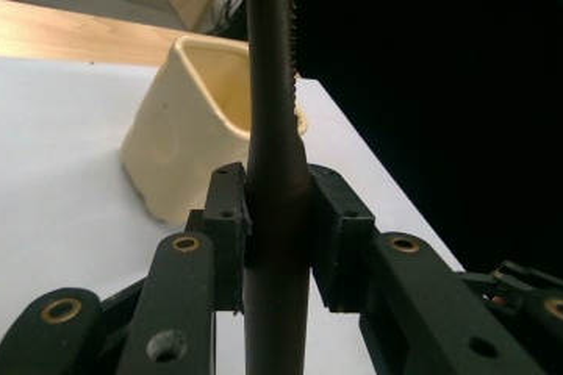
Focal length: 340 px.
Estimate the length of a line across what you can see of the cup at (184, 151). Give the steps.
Physical size: about 13.7 cm
Edges: (154, 216), (237, 41)
Size in the image = sqrt((237 - 154)^2 + (216 - 41)^2) = 194 px
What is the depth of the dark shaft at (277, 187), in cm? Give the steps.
Physical size: about 1.6 cm
Edges: (246, 187), (308, 187)
Size in the image = 308 - 246 = 62 px
Depth = focal length * physical size / size in the image = 340 * 1.6 / 62 = 8.8 cm
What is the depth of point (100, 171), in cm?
25.3
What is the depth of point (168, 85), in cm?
20.2
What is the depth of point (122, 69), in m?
0.328
